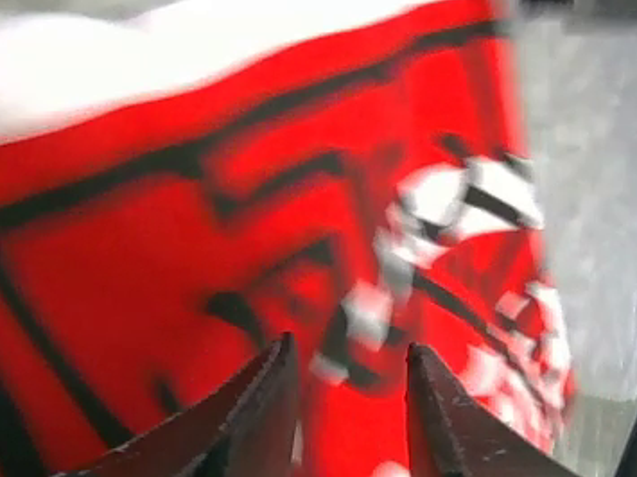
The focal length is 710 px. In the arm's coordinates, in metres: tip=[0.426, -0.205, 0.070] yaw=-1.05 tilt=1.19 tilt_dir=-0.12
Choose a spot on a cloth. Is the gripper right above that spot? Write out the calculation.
Cloth: pixel (70, 214)
Where the gripper would land: (250, 344)
Error right in the picture ≈ -0.044 m
Error up in the picture ≈ 0.029 m
Picture right, in the arm's axes = (cos(yaw), sin(yaw)) = (cos(-1.05), sin(-1.05)) = (0.498, -0.867)
Picture up, in the arm's axes = (-sin(yaw), cos(yaw)) = (0.867, 0.498)
Move = error right * picture right + error up * picture up = -0.044 * (0.498, -0.867) + 0.029 * (0.867, 0.498) = (0.003, 0.053) m
Goal = tip + move = (0.426, -0.205) + (0.003, 0.053) = (0.429, -0.152) m
Distance to move = sqrt(0.003^2 + 0.053^2) = 0.053 m
Lined up (within 0.02 m)? 0.053 >= 0.02, so no
